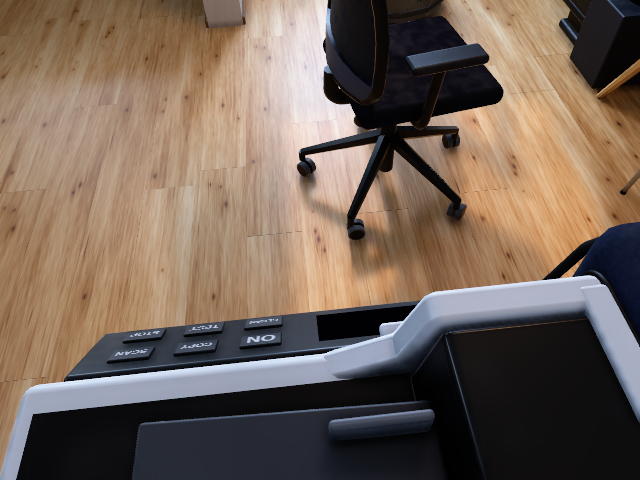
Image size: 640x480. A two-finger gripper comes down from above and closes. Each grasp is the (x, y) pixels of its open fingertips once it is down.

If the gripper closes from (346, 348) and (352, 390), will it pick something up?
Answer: No

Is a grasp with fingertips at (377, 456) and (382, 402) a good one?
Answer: Yes

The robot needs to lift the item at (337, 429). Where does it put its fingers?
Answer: [[373, 405], [381, 454]]

